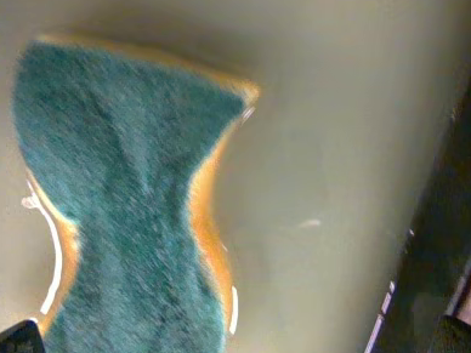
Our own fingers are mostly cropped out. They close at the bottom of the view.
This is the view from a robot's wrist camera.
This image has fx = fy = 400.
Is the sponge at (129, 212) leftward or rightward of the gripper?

Left

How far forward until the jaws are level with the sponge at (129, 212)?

0.041 m

